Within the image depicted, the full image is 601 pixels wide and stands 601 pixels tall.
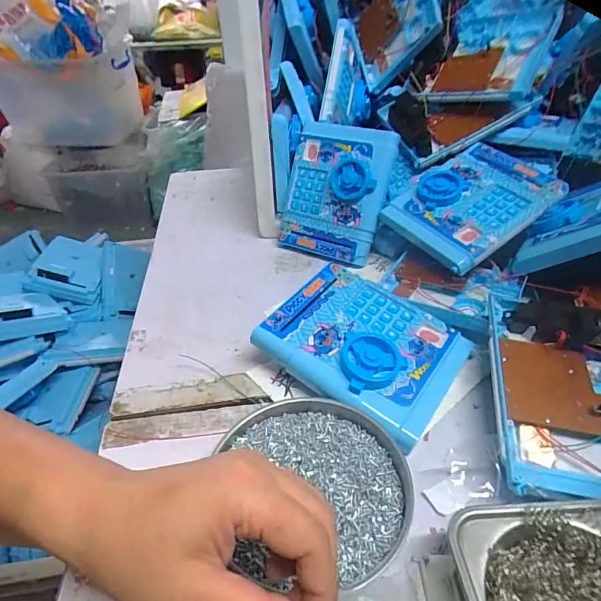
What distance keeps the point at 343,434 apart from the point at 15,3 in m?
2.433

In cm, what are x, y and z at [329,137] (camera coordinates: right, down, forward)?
(3.7, -20.7, 53.2)

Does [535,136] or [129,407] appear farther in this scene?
[535,136]

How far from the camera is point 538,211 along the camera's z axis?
0.448m

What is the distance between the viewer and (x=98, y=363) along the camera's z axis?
2.393 ft

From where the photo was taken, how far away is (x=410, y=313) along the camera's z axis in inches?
15.71

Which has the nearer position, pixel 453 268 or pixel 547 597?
pixel 547 597

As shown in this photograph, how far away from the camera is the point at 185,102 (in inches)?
88.30

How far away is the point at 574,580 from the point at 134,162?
2340 millimetres

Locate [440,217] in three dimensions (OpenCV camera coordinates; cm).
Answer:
(15.6, -9.3, 46.9)

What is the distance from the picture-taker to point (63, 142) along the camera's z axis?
216.0cm

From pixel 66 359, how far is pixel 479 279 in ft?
2.136

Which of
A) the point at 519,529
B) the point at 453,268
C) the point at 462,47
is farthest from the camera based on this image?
the point at 462,47

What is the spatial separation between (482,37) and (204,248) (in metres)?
0.473

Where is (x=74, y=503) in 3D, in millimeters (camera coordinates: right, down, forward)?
(-104, 93, 193)

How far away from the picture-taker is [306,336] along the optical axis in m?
0.366

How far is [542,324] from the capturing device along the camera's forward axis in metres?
0.345

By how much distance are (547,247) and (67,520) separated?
452 millimetres

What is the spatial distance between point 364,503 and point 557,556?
11.2cm

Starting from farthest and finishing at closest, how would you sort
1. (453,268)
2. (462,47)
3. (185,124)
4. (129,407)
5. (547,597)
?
(185,124), (462,47), (453,268), (129,407), (547,597)

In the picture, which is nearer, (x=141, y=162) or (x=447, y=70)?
(x=447, y=70)

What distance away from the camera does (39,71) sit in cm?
182.7

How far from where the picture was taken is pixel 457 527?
0.781 feet
